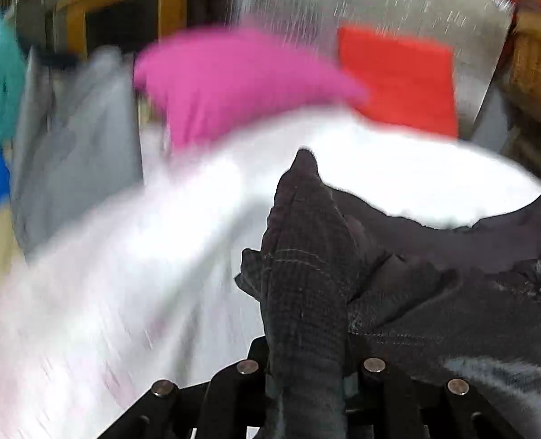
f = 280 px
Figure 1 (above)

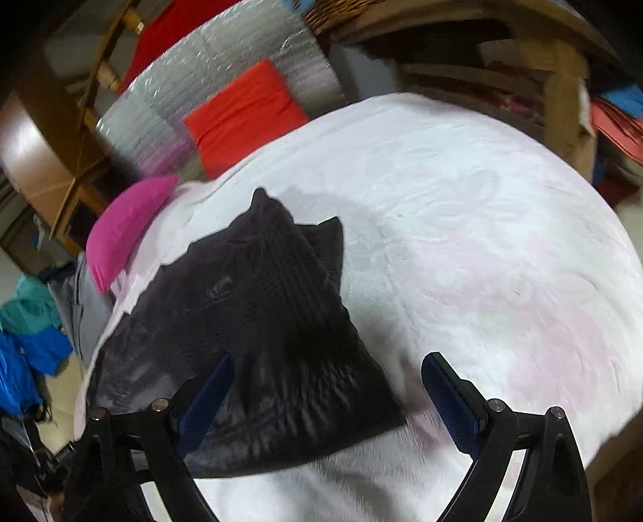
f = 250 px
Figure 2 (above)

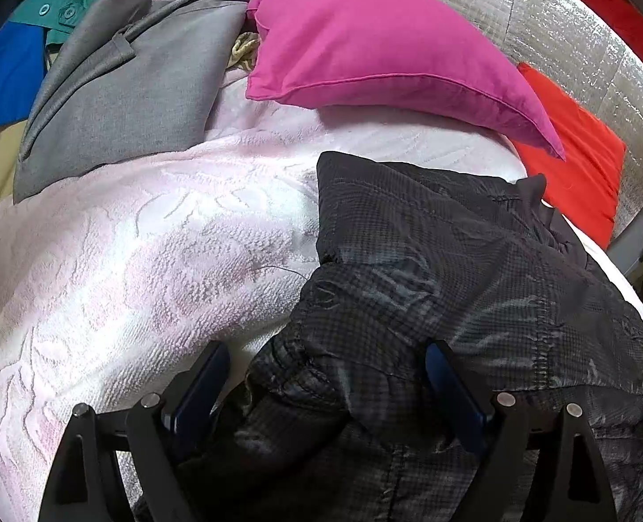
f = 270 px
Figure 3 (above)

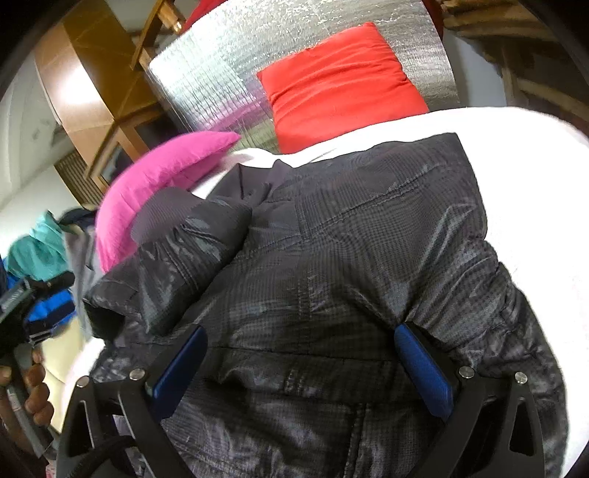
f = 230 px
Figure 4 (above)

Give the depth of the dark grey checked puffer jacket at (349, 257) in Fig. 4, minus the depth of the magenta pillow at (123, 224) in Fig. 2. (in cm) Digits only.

-41

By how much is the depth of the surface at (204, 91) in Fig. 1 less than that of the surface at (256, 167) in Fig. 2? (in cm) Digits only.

25

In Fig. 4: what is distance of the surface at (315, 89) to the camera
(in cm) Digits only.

48

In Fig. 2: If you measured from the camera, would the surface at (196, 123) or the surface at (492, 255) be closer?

surface at (492, 255)

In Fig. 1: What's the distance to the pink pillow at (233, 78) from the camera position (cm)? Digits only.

37

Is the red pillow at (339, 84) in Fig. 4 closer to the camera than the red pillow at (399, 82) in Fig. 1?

Yes.

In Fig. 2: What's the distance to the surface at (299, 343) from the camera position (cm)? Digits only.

15

